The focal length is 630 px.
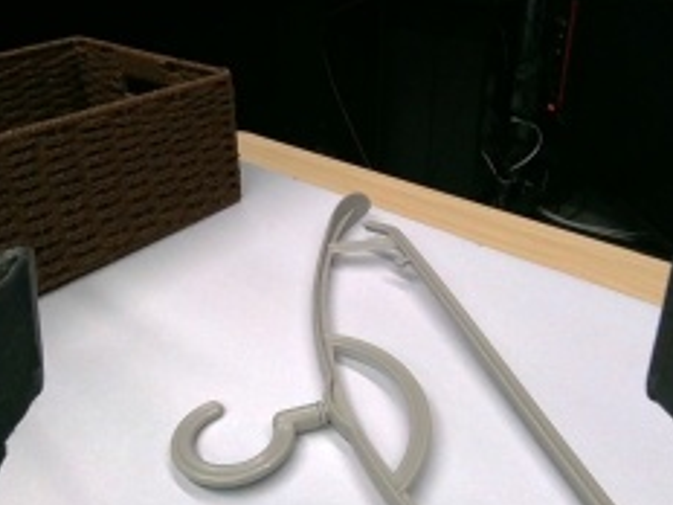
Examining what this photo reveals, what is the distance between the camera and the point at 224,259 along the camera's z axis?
19.45 inches

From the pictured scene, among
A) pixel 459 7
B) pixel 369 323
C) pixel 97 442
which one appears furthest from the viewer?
pixel 459 7

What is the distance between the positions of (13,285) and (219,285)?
15.20 inches

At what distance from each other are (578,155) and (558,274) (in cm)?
141.6

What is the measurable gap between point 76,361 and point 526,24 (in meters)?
1.60

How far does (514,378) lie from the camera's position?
0.37 meters

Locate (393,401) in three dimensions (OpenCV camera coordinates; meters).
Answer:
(0.031, 0.084, 0.363)

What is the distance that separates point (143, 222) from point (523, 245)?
31.2 cm

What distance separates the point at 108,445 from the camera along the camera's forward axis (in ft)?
1.10

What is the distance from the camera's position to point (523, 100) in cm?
175.9

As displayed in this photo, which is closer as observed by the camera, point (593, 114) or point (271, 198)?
point (271, 198)

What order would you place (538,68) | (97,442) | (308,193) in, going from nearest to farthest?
(97,442)
(308,193)
(538,68)

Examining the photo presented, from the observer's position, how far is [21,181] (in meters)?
0.41

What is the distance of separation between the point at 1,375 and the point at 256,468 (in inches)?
9.89

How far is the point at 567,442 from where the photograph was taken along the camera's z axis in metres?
0.34

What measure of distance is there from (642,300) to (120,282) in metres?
0.37

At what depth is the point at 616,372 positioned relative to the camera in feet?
1.25

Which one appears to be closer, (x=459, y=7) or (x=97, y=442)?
(x=97, y=442)

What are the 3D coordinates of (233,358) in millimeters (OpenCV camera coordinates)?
(-65, 66, 394)

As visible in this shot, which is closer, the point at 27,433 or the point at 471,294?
the point at 27,433

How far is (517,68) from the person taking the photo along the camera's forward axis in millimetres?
1730

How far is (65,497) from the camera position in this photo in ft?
1.01

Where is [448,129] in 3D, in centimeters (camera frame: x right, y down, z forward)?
(29.0, -32.6, 167.9)
